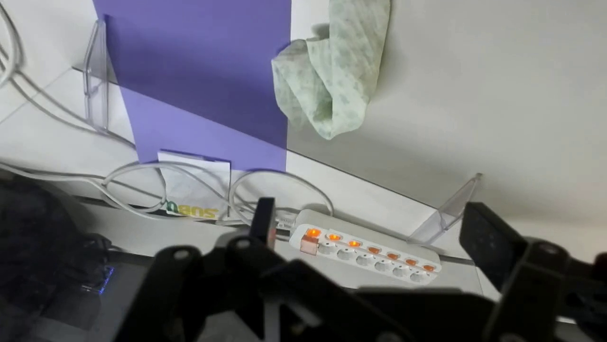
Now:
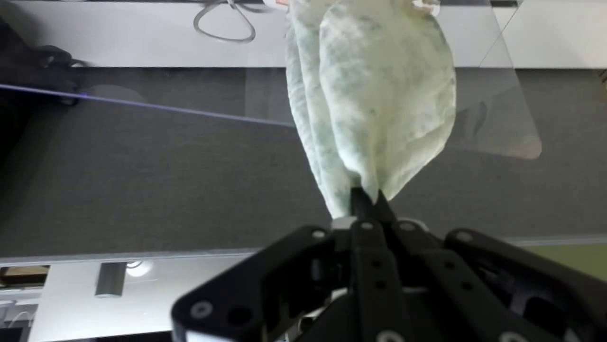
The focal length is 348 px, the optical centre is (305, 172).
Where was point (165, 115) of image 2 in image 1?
hidden
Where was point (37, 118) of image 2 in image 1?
[58, 297]
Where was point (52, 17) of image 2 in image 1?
[109, 217]
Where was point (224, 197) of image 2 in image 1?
out of view
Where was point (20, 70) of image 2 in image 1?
[63, 254]
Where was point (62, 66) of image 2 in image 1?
[101, 248]
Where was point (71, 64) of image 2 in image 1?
[108, 248]
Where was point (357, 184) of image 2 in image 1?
moved
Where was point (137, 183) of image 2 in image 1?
out of view
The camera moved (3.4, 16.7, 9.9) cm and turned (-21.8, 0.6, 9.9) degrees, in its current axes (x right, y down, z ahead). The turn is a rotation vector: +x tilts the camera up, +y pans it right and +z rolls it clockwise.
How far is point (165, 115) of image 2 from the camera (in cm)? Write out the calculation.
Match in image 1: hidden, so can't triangulate
Depth by eye ≈ 73.8 cm
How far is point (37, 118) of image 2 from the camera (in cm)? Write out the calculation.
Match in image 1: (58, 297)
Lens distortion: small
Corrected for the turn = (58, 297) rotated by (21.8, -0.6, -9.9) degrees = (85, 198)
Disparity in y = 198 − 118 = 80 px
Pixels from centre = 198 − 172 = 26 px
Depth = (focal length × move down − pixels from centre × move ahead) / disparity = (348 × 16.7 − 26 × 9.9) / 80 = (5811.6 − 257.4) / 80 = 5554.2 / 80 = 69.4 cm
